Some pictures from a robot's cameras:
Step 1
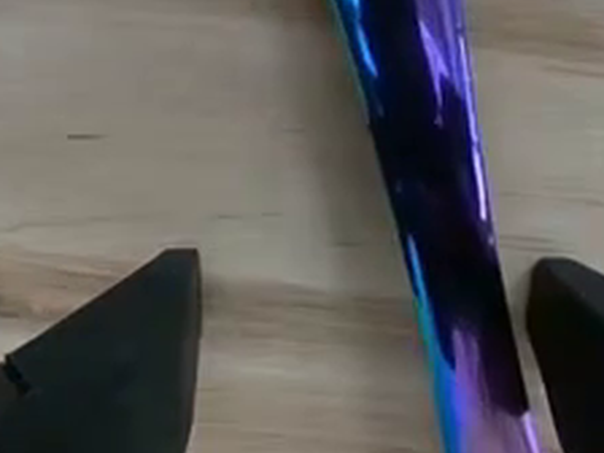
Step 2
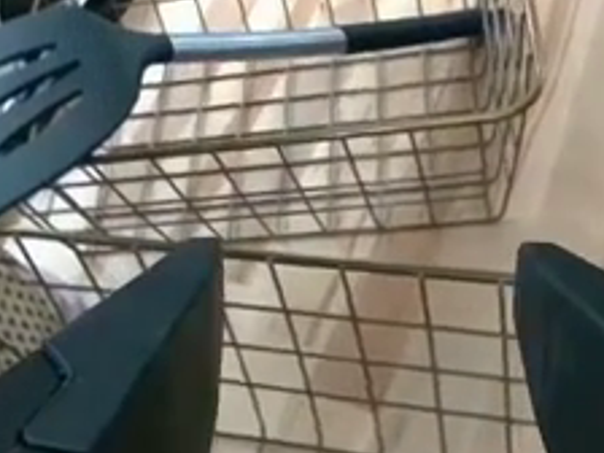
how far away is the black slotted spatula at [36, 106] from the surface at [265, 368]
Approx. 0.173 meters.

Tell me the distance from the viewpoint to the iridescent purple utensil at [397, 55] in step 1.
Approx. 0.098 meters.

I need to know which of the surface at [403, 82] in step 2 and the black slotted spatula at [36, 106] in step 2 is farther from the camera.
The surface at [403, 82] in step 2.

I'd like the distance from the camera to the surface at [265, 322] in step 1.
Approx. 0.116 meters.

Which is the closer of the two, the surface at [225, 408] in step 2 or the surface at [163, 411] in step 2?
The surface at [163, 411] in step 2.

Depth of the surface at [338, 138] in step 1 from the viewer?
Approx. 0.106 meters.

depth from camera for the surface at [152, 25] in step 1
Approx. 0.101 meters.

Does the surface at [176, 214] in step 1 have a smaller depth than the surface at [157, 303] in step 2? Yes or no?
No.

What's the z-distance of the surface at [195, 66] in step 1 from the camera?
Approx. 0.103 meters.

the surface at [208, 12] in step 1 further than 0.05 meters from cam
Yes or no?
Yes.

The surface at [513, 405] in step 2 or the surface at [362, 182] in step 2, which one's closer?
The surface at [513, 405] in step 2.

